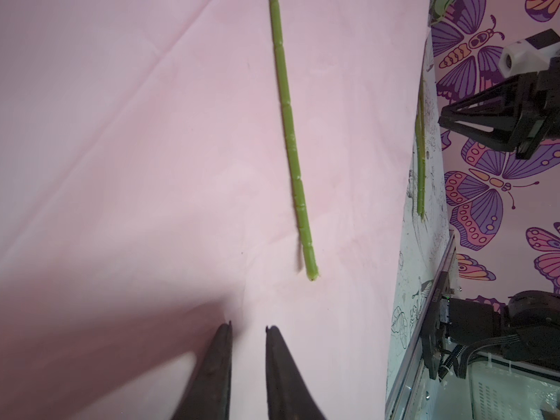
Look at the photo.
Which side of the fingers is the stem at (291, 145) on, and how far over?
2.5 cm to the right
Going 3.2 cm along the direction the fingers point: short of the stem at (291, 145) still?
yep
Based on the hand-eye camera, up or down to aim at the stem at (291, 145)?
up
